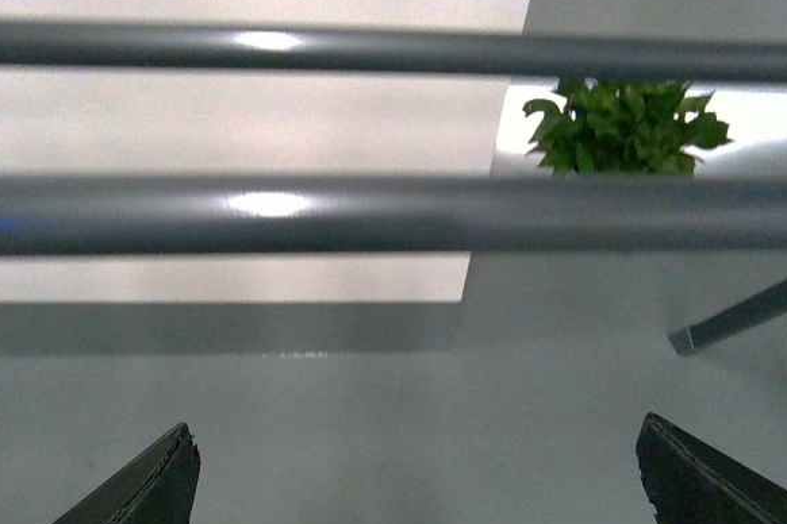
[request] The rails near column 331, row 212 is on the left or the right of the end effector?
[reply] left
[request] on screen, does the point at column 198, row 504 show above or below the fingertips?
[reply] below
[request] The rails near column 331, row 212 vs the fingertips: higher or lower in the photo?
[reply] higher
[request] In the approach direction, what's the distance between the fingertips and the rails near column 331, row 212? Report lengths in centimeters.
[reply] approx. 6.7 centimeters
